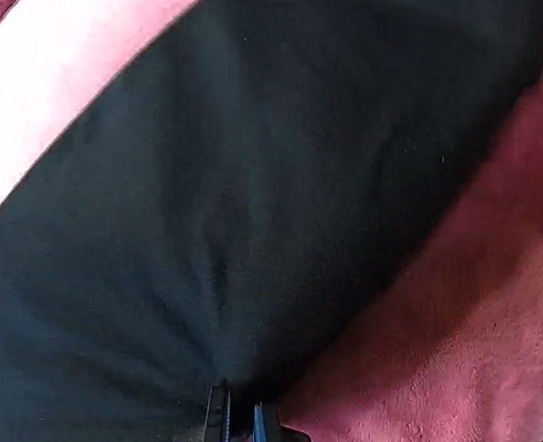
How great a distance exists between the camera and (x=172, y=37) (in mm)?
168

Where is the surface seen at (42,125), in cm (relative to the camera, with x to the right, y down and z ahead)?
(-16.1, -7.7, 23.4)

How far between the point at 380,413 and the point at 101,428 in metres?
0.098

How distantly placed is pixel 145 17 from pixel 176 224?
0.196 m

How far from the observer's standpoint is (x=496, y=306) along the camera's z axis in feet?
0.328

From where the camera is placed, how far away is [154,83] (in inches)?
6.21

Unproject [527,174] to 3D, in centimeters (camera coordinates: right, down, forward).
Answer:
(9.0, -2.1, 11.1)

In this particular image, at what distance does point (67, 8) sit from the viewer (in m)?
0.362

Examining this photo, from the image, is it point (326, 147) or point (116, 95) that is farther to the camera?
point (116, 95)

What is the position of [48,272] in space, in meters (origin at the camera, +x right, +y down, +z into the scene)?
(-0.093, 0.018, 0.138)

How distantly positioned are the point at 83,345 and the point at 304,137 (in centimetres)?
10.9

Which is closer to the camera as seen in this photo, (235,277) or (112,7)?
(235,277)

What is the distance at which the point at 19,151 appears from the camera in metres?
0.238

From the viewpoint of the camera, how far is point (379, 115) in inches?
4.89

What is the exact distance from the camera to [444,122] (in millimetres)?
120

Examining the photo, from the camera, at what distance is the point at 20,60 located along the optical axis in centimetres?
35.8

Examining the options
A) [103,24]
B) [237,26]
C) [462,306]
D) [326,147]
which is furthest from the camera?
[103,24]

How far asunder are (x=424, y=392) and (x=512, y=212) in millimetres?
66

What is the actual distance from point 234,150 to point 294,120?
2.4 cm

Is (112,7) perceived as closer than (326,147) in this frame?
No

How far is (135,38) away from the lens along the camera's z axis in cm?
22.7

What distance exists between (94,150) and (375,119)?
0.118m

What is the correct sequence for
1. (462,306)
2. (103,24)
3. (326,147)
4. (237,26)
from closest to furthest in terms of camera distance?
(462,306), (326,147), (237,26), (103,24)
